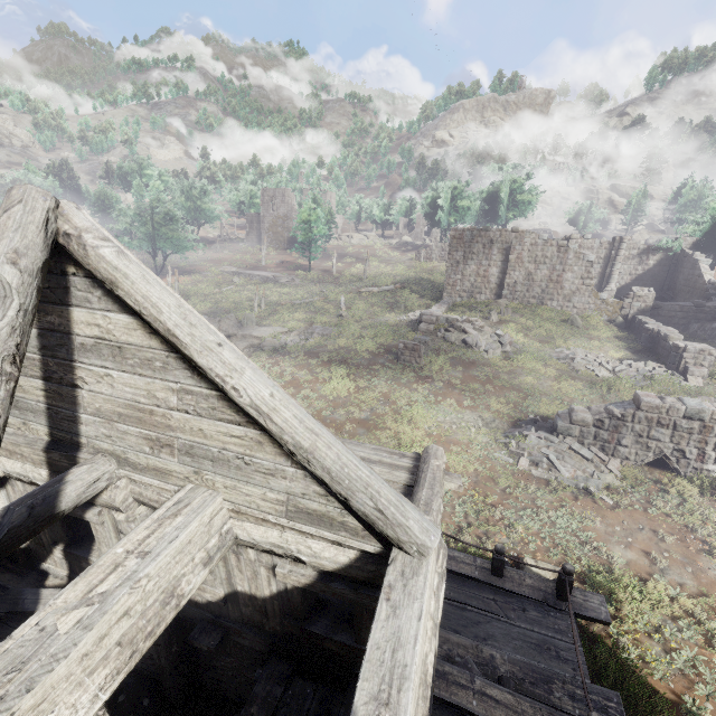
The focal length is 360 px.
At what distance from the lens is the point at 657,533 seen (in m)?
10.1

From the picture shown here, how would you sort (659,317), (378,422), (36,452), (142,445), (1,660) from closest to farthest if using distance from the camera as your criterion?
(1,660) < (142,445) < (36,452) < (378,422) < (659,317)

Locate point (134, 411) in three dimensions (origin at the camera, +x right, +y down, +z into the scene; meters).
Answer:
(-2.69, 0.64, 4.32)

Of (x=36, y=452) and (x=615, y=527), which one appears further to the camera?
(x=615, y=527)

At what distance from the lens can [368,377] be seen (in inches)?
699

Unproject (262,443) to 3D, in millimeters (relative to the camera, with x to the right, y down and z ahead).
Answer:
(-1023, 915, 3828)

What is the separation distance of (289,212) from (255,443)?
74141 millimetres

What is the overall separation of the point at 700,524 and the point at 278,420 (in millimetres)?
13332

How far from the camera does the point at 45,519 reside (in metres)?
3.95

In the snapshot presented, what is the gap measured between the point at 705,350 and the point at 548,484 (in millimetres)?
14433

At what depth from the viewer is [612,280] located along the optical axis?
35.1m

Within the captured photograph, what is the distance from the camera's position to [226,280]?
48219mm

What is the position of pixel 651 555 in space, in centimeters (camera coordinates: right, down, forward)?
(754, 507, 920)

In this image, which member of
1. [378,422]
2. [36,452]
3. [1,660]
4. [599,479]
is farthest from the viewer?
[378,422]

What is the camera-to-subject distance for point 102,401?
14.6ft

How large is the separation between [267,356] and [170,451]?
16.6 metres

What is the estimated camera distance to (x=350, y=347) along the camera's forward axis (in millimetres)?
21000

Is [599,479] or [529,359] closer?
[599,479]

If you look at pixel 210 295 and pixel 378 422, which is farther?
pixel 210 295

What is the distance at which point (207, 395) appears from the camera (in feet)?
12.7

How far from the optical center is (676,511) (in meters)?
10.7

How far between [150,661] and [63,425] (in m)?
4.95

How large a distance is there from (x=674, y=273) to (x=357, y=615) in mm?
42510
